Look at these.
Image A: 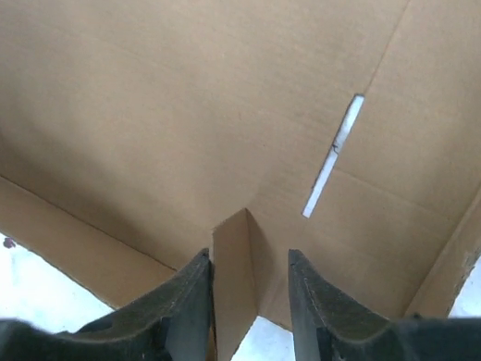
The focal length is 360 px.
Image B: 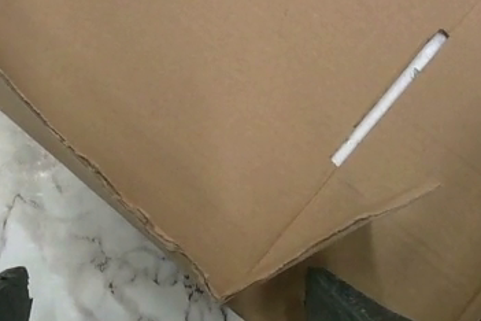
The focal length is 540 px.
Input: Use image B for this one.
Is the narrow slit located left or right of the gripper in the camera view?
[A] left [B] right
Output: B
